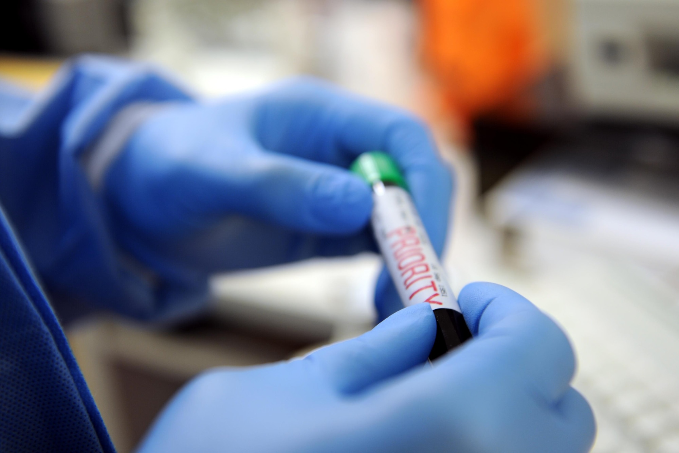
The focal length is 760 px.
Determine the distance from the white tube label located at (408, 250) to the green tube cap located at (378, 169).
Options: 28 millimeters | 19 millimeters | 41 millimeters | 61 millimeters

41 millimeters

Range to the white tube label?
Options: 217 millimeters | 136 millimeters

217 millimeters

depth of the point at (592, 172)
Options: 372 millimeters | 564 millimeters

372 millimeters

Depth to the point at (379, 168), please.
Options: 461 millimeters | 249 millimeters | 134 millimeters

249 millimeters

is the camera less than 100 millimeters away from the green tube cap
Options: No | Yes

No

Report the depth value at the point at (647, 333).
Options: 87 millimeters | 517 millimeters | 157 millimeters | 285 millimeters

285 millimeters

